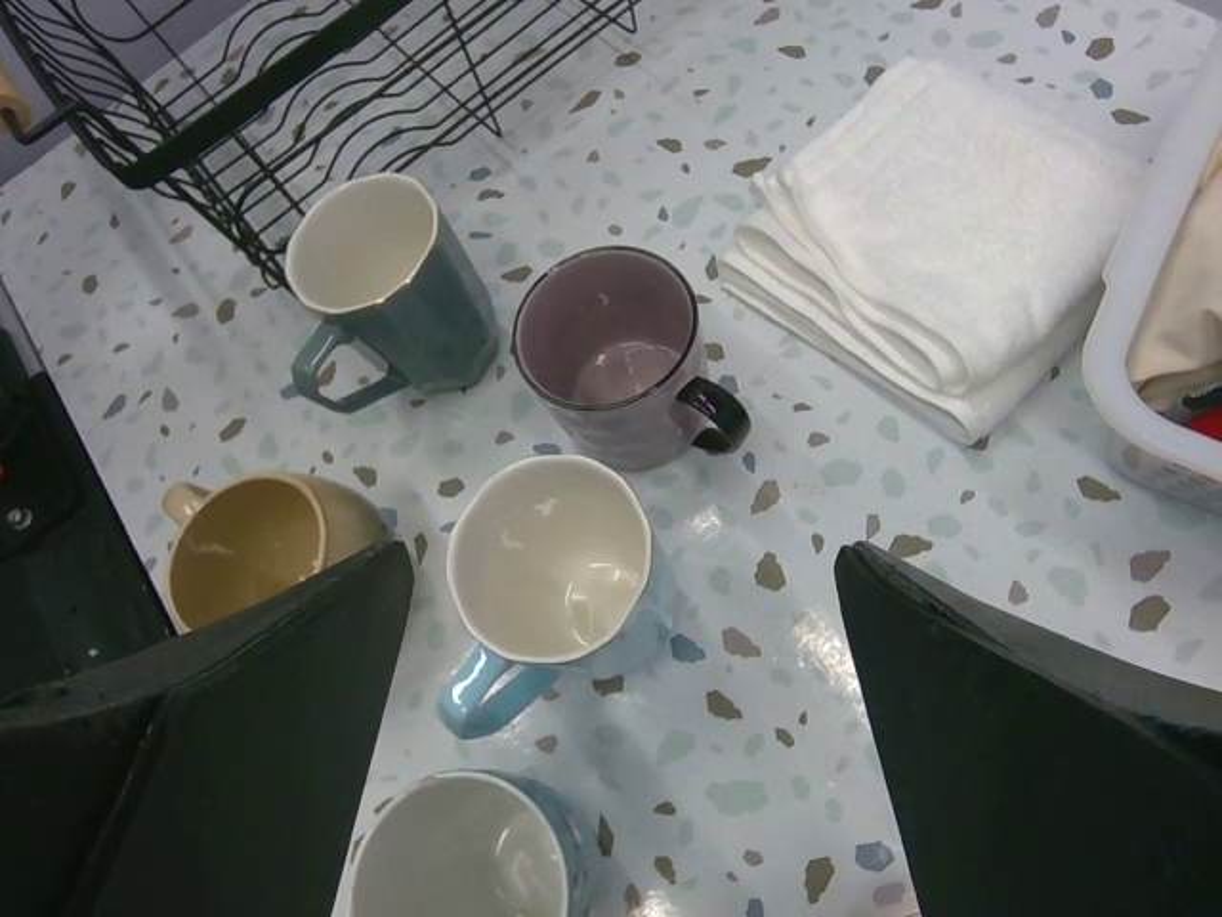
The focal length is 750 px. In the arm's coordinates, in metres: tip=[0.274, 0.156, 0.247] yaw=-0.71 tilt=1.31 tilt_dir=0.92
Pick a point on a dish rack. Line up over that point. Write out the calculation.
Dish rack: at (193, 132)
Where the gripper would land: (726, 707)
Error right in the image ≈ -0.232 m
Error up in the image ≈ 0.257 m
Image right, in the arm's axes = (cos(yaw), sin(yaw)) = (cos(-0.71), sin(-0.71)) = (0.758, -0.652)
Image up, in the arm's axes = (-sin(yaw), cos(yaw)) = (0.652, 0.758)
Move = error right × image right + error up × image up = -0.232 × (0.758, -0.652) + 0.257 × (0.652, 0.758) = (-0.008, 0.346) m
Goal = tip + move = (0.274, 0.156) + (-0.008, 0.346) = (0.266, 0.502) m
Length of the move = √((-0.008)² + 0.346²) = 0.346 m
Lined up before the move (within 0.02 m)? 0.346 ≥ 0.02, so no
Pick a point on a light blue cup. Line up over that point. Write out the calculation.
Light blue cup: at (562, 581)
Where the gripper would land: (726, 707)
Error right in the image ≈ -0.075 m
Error up in the image ≈ 0.058 m
Image right, in the arm's axes = (cos(yaw), sin(yaw)) = (cos(-0.71), sin(-0.71)) = (0.758, -0.652)
Image up, in the arm's axes = (-sin(yaw), cos(yaw)) = (0.652, 0.758)
Move = error right × image right + error up × image up = -0.075 × (0.758, -0.652) + 0.058 × (0.652, 0.758) = (-0.019, 0.093) m
Goal = tip + move = (0.274, 0.156) + (-0.019, 0.093) = (0.255, 0.249) m
Length of the move = √((-0.019)² + 0.093²) = 0.095 m
Lined up before the move (within 0.02 m)? 0.095 ≥ 0.02, so no
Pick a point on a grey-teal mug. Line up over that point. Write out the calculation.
Grey-teal mug: at (375, 258)
Where the gripper would land: (726, 707)
Error right in the image ≈ -0.166 m
Error up in the image ≈ 0.222 m
Image right, in the arm's axes = (cos(yaw), sin(yaw)) = (cos(-0.71), sin(-0.71)) = (0.758, -0.652)
Image up, in the arm's axes = (-sin(yaw), cos(yaw)) = (0.652, 0.758)
Move = error right × image right + error up × image up = -0.166 × (0.758, -0.652) + 0.222 × (0.652, 0.758) = (0.019, 0.277) m
Goal = tip + move = (0.274, 0.156) + (0.019, 0.277) = (0.293, 0.433) m
Length of the move = √(0.019² + 0.277²) = 0.278 m
Lined up before the move (within 0.02 m)? 0.278 ≥ 0.02, so no
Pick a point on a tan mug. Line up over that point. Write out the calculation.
Tan mug: at (256, 535)
Where the gripper would land: (726, 707)
Error right in the image ≈ -0.230 m
Error up in the image ≈ 0.082 m
Image right, in the arm's axes = (cos(yaw), sin(yaw)) = (cos(-0.71), sin(-0.71)) = (0.758, -0.652)
Image up, in the arm's axes = (-sin(yaw), cos(yaw)) = (0.652, 0.758)
Move = error right × image right + error up × image up = -0.230 × (0.758, -0.652) + 0.082 × (0.652, 0.758) = (-0.121, 0.212) m
Goal = tip + move = (0.274, 0.156) + (-0.121, 0.212) = (0.153, 0.368) m
Length of the move = √((-0.121)² + 0.212²) = 0.244 m
Lined up before the move (within 0.02 m)? 0.244 ≥ 0.02, so no
